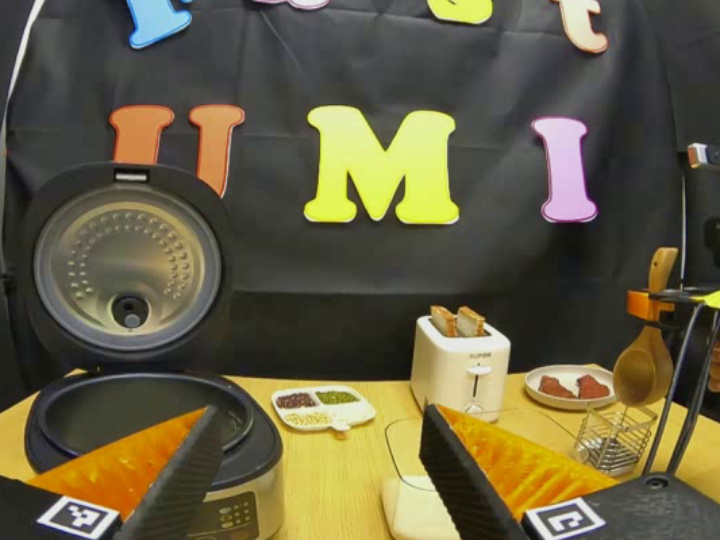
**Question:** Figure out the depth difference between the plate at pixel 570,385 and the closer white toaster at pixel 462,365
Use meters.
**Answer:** 0.139

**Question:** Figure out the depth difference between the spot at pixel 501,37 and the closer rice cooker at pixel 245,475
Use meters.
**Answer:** 0.625

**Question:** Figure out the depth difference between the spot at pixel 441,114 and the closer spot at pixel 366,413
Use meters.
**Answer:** 0.272

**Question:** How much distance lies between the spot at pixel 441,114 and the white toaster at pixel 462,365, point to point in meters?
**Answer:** 0.645

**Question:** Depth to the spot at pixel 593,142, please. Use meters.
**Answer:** 0.887

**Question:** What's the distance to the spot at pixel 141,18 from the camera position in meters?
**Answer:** 0.782

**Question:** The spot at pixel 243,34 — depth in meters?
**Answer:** 0.835

